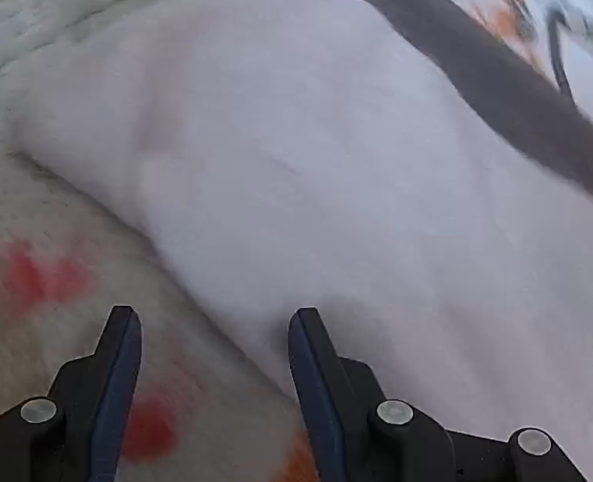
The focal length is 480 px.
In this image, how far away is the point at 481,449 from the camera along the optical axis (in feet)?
0.26

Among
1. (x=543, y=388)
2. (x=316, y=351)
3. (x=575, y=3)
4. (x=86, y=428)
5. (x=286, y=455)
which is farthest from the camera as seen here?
(x=575, y=3)

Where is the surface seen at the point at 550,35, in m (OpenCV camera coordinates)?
(0.191, -0.139, 0.289)

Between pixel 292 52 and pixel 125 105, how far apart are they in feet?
0.22

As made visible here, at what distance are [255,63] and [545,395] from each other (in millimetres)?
165

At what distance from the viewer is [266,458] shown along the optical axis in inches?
4.87

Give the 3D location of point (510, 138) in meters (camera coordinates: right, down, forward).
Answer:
(0.103, -0.045, 0.208)

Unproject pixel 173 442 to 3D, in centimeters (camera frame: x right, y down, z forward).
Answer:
(-3.1, 5.4, 11.7)

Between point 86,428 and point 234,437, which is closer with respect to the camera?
point 86,428

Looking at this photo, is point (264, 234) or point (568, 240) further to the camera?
point (568, 240)

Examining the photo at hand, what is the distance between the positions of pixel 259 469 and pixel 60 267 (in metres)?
0.08

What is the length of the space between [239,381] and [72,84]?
4.65 inches

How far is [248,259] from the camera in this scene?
13.8 cm

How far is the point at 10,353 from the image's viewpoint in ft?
0.36

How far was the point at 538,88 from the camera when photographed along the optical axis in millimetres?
230

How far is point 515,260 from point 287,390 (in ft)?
0.35

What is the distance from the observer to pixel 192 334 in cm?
13.3

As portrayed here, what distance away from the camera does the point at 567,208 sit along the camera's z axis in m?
0.20

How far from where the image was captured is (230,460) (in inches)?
4.74

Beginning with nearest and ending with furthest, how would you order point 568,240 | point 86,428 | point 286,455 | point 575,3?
point 86,428 → point 286,455 → point 568,240 → point 575,3

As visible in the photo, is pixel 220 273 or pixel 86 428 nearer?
pixel 86 428

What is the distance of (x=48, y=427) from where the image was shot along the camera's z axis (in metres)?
0.07
